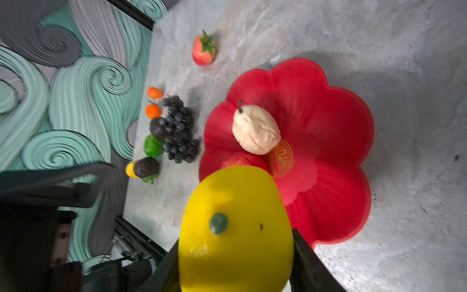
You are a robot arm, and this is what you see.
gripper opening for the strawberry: 5 centimeters
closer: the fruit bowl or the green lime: The fruit bowl
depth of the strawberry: 38 centimeters
